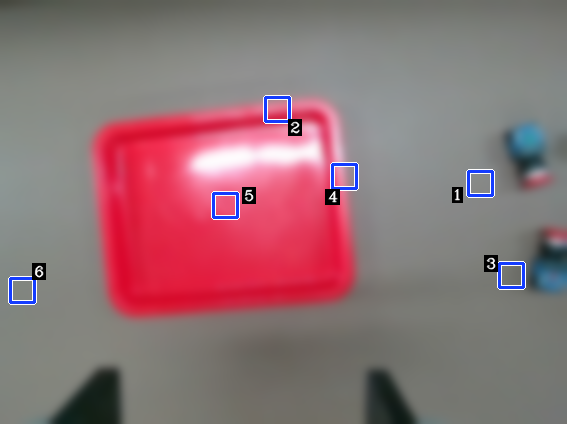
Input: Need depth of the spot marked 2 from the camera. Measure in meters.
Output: It's about 0.542 m away.
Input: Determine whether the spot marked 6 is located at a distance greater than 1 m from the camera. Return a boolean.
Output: false
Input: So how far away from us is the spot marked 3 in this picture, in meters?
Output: Estimated at 0.562 m.
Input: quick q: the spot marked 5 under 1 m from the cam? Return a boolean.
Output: true
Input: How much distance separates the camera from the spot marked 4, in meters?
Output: The camera is 0.543 m from the spot marked 4.
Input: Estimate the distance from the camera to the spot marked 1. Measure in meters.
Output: It's roughly 0.561 m from the lens.
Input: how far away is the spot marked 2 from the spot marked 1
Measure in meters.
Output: About 0.287 m, straight-line.
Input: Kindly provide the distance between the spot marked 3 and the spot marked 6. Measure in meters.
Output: Roughly 0.685 m.
